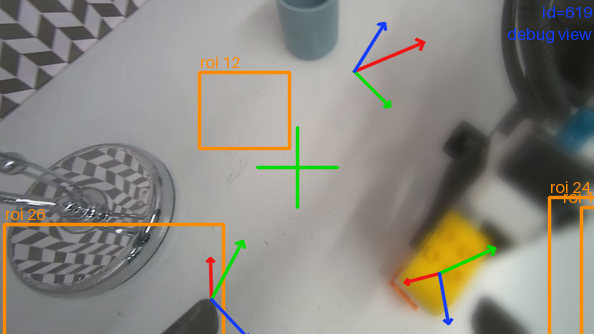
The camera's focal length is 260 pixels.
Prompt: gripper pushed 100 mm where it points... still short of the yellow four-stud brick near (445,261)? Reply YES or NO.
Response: NO

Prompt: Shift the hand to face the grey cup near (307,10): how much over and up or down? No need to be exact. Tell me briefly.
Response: Shift it 21 mm left and 89 mm up.

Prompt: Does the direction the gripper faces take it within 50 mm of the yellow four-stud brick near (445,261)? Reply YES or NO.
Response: NO

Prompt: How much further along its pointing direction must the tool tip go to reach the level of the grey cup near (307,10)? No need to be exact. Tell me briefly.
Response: 253 mm forward.

